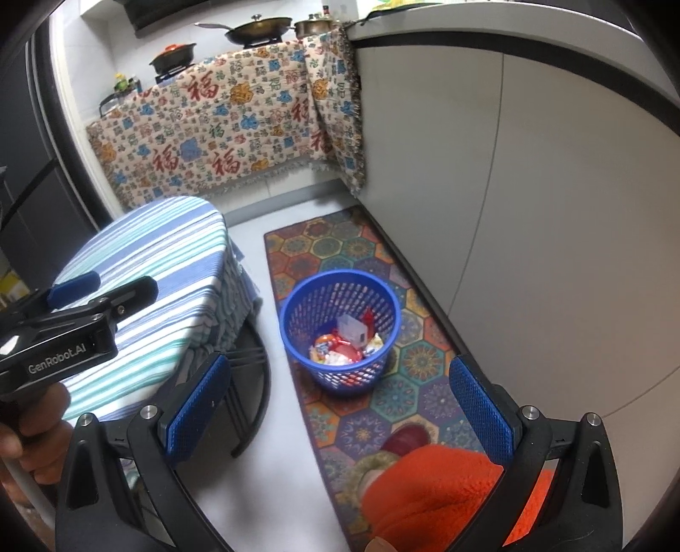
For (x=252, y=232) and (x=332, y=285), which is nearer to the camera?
(x=332, y=285)

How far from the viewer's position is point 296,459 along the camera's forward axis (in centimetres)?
53.9

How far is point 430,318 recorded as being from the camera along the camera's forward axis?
2.526 feet

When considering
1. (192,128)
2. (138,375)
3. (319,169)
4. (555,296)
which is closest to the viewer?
(138,375)

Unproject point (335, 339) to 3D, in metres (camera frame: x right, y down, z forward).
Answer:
(-0.008, 0.158, 0.681)

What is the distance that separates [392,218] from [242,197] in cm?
71.0

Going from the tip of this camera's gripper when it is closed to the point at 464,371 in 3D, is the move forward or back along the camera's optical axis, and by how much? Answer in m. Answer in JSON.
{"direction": "back", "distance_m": 0.041}

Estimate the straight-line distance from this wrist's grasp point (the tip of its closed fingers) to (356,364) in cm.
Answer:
33.4

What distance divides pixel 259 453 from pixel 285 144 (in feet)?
3.630

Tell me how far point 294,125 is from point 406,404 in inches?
41.96

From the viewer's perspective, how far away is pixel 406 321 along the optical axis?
2.532 ft

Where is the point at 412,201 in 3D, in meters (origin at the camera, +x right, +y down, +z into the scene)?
(0.191, -0.200, 0.631)

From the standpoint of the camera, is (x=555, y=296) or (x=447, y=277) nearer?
(x=555, y=296)

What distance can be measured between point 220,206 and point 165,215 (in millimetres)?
635

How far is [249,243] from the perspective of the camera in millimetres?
1110

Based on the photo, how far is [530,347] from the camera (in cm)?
35.7

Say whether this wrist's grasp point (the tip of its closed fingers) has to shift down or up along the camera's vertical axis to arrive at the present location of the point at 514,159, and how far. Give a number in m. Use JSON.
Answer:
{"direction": "up", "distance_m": 0.206}

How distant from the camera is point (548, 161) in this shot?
0.222 m

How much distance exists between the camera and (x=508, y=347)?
0.420m

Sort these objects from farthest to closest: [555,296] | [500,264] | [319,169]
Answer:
[319,169] → [500,264] → [555,296]

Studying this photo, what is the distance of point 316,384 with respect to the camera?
0.672 meters

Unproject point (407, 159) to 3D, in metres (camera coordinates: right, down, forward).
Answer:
(0.169, -0.294, 0.571)

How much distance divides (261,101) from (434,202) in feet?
2.530

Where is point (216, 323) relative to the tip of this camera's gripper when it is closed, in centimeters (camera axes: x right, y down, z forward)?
(-18.8, 3.1, 23.6)

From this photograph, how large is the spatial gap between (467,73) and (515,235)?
26.7 centimetres

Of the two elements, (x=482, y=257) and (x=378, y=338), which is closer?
(x=482, y=257)

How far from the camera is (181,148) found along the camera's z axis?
0.805 meters
